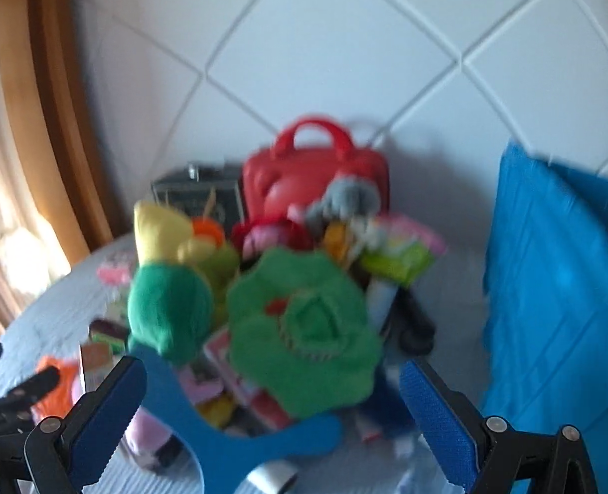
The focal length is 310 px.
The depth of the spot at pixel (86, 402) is 6 cm.
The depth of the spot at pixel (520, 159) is 32 cm.
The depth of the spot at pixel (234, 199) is 70 cm.
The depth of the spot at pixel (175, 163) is 84 cm.
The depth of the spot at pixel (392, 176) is 69 cm.
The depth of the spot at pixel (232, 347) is 32 cm.
